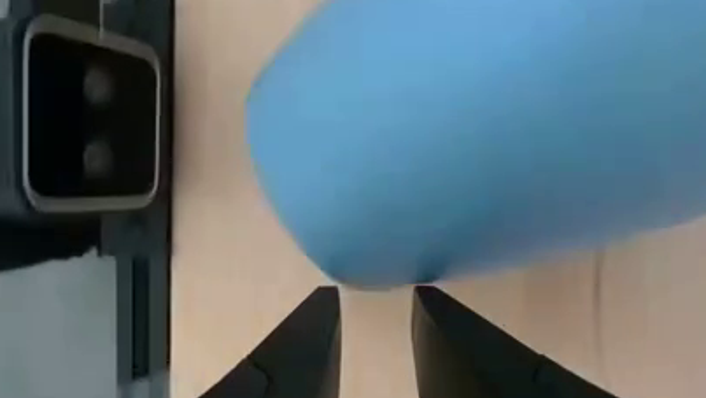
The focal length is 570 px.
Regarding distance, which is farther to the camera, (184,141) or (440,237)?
(184,141)

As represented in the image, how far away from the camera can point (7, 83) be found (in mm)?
118

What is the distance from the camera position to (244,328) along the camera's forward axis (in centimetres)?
16.5

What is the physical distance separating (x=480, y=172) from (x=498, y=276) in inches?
2.56

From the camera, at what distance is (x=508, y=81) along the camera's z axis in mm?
77

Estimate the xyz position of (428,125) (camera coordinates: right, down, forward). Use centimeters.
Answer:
(1.1, -1.1, 8.3)

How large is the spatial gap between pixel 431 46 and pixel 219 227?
4.05 inches

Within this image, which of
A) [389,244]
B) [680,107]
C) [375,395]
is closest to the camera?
[680,107]

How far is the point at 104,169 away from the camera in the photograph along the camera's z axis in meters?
0.141

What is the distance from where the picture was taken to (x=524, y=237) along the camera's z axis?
91mm

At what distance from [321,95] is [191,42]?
0.091 metres

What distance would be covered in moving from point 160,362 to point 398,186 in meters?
0.122

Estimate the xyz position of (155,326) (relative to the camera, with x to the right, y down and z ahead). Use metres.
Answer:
(-0.062, 0.040, 0.175)

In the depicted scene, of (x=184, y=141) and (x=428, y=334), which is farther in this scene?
(x=184, y=141)

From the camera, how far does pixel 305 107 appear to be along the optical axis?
9.3cm

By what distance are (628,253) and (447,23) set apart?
0.082 metres

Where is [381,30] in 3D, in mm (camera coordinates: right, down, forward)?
(4, -25, 86)

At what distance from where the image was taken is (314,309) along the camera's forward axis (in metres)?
0.093

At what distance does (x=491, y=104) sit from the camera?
0.259 ft

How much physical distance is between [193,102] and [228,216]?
35 mm

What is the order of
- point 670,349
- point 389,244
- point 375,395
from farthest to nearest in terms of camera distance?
point 375,395
point 670,349
point 389,244

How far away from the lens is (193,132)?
16.7 cm

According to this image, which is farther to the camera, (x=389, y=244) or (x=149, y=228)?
(x=149, y=228)
